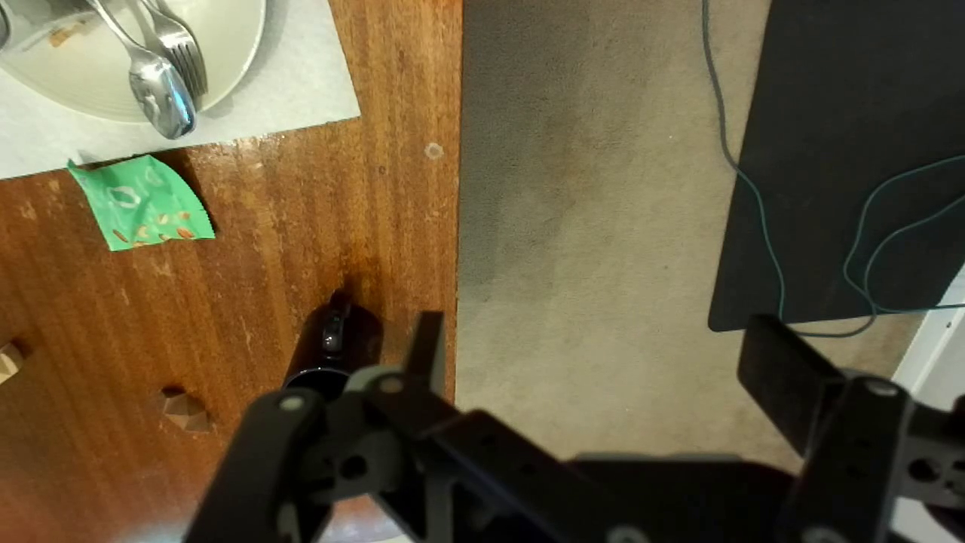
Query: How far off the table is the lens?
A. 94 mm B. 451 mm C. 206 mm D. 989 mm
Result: B. 451 mm
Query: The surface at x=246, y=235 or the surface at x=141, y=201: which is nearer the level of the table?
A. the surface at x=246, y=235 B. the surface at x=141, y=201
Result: A. the surface at x=246, y=235
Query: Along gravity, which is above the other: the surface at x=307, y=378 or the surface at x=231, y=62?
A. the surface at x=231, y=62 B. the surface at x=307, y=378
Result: B. the surface at x=307, y=378
